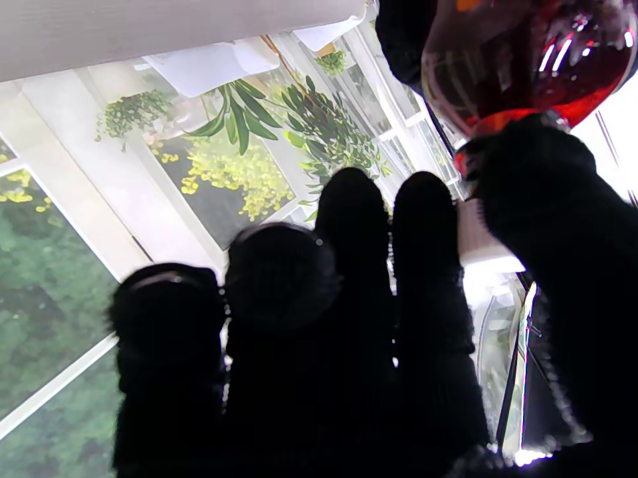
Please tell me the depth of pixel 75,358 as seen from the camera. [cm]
38.3 centimeters

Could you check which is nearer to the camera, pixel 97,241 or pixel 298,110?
pixel 97,241

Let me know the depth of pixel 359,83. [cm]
100.8 centimeters

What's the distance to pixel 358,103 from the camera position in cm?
96.9 centimeters

